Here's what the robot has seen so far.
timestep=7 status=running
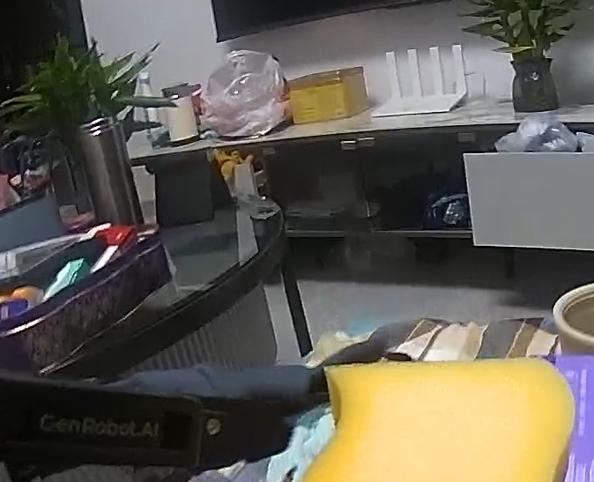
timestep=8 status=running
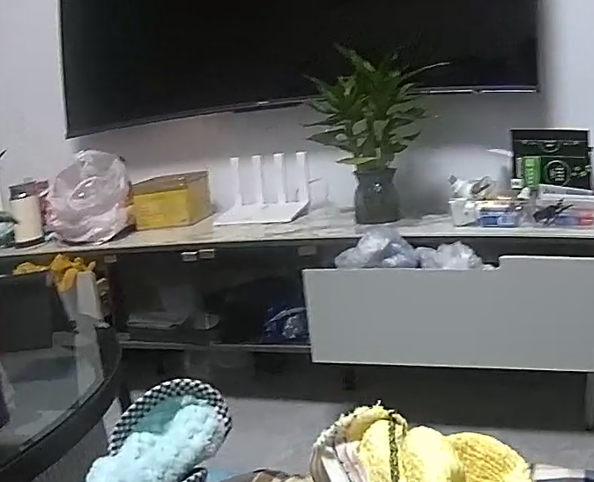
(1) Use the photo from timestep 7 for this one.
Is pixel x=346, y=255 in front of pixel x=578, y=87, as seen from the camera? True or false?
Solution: false
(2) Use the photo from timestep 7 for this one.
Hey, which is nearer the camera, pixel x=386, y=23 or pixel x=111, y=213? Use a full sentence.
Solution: When pixel x=386, y=23 and pixel x=111, y=213 are compared by distance to the camera, the closer is pixel x=111, y=213.
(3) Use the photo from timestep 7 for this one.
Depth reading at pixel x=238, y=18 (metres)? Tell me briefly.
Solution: Measured from the camera, pixel x=238, y=18 is 2.01 meters away.
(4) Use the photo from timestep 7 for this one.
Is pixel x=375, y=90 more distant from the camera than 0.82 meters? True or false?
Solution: true
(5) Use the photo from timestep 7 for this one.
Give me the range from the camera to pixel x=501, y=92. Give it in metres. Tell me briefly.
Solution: Pixel x=501, y=92 has a depth from the camera of 1.67 meters.
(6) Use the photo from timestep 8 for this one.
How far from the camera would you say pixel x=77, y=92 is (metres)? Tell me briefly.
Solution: Pixel x=77, y=92 lies at roughly 1.96 meters from the camera.
